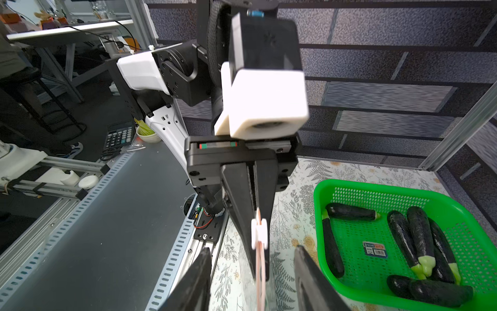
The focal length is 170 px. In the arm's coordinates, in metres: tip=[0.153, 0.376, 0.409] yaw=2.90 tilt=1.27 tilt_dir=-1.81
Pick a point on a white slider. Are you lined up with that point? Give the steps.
White slider: at (258, 232)
Spot straight below the gripper: (251, 274)
Gap right in the image ≈ 0.005 m
Gap up in the image ≈ 0.022 m
Image right, in the arm's axes = (cos(yaw), sin(yaw)) = (cos(2.90), sin(2.90)) = (-0.971, 0.239)
Image up, in the arm's axes = (-sin(yaw), cos(yaw)) = (-0.239, -0.971)
Move = gap right × image right + gap up × image up = 0.005 × (-0.971, 0.239) + 0.022 × (-0.239, -0.971) = (-0.010, -0.020) m
Goal = tip + move = (0.153, 0.376) + (-0.010, -0.020) = (0.143, 0.356) m
Length of the move = √((-0.010)² + (-0.020)²) = 0.022 m
Lined up (within 0.02 m)? 0.022 ≥ 0.02, so no
